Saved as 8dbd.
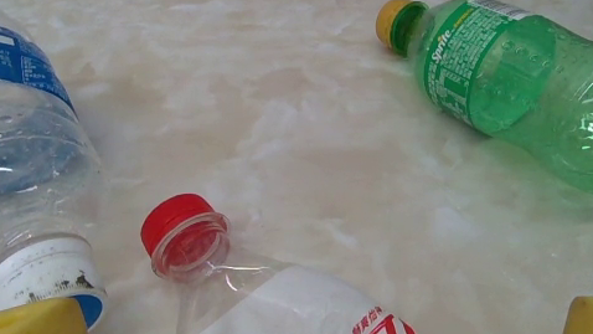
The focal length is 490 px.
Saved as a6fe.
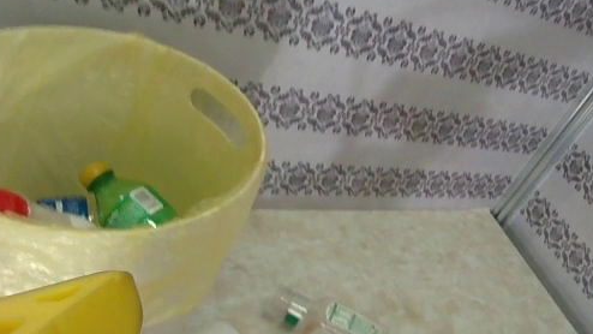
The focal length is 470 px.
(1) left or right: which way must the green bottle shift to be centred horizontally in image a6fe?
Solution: right
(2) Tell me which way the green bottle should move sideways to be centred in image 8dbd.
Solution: left
